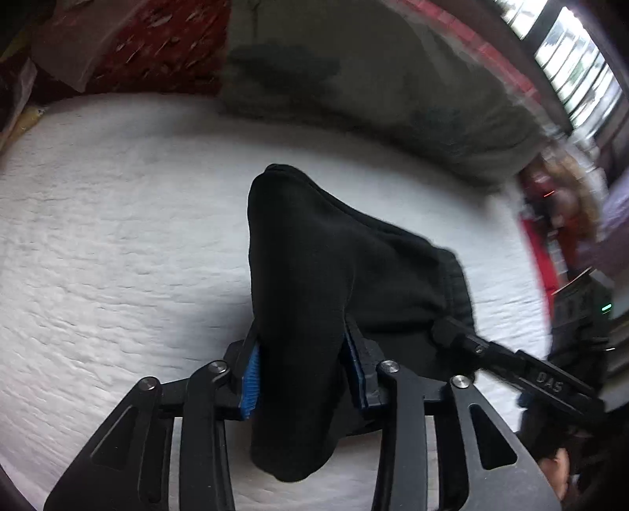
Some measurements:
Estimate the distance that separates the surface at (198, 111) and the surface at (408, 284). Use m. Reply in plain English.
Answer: A straight line from the surface at (198, 111) to the surface at (408, 284) would be 0.344 meters long.
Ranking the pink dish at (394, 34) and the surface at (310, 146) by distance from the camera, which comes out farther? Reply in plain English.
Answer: This image doesn't seem to have a pink dish in it.
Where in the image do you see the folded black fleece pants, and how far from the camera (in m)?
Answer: (315, 275), 0.098 meters
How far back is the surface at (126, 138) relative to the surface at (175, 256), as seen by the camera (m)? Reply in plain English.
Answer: The offset in depth of the surface at (126, 138) relative to the surface at (175, 256) is 0.039 meters.
